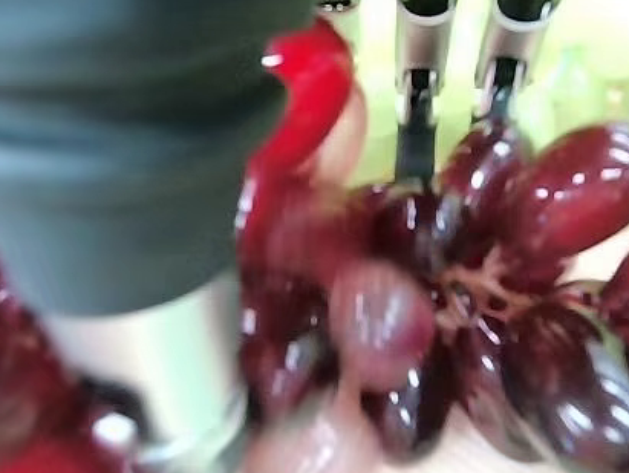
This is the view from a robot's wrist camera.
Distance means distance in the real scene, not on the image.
| the spot at pixel <205, 280> → the spot at pixel <288, 120> length | 55 millimetres. |
| the spot at pixel <288, 120> camera depth | 115 millimetres. |
| the spot at pixel <505, 63> depth estimate | 120 millimetres. |
